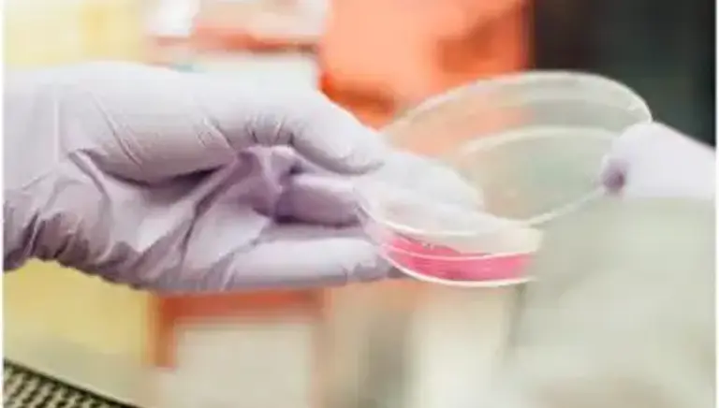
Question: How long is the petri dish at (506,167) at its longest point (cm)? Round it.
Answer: 10 centimetres

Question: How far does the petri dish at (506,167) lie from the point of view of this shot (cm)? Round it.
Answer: 53 centimetres

